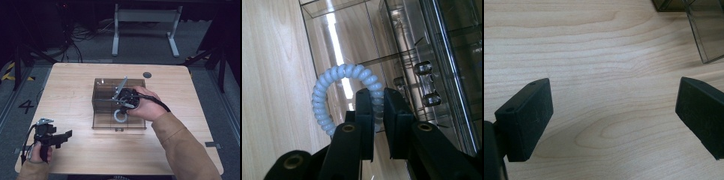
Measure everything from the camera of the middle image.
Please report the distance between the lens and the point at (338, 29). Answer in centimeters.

21.6cm

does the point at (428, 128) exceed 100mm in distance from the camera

no

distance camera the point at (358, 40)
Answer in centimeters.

21.6cm

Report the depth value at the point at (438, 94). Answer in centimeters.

12.2cm

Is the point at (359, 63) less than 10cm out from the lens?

no

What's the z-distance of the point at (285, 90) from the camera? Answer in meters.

0.208m

